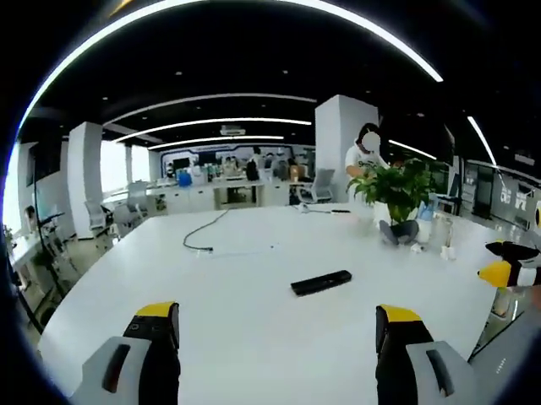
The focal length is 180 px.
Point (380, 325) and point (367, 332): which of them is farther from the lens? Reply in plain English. Point (367, 332) lies farther out.
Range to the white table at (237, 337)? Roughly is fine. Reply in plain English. Estimated at 9 inches.
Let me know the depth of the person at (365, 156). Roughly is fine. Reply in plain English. Depth: 53 inches.
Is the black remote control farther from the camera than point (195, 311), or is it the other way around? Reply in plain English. The black remote control is further away.
